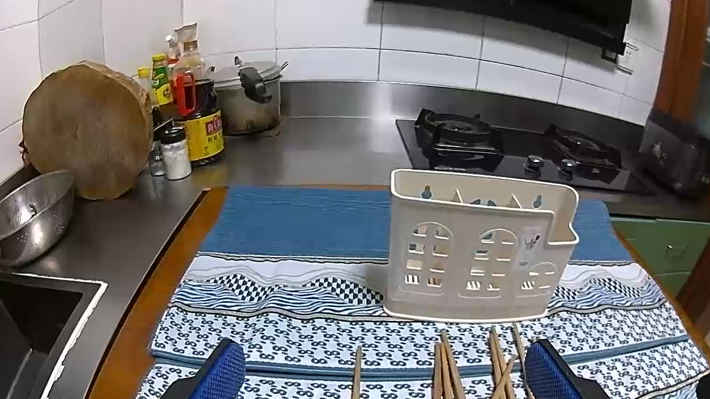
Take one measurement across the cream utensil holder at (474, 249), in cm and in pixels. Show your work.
Real span ≈ 15.7 cm
Edge pixels: (477, 323), (486, 174)
Span in the image = √((486 - 477)² + (323 - 174)²) = 149 px
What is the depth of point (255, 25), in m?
0.871
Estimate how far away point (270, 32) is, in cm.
89.3
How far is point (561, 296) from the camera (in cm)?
39.7
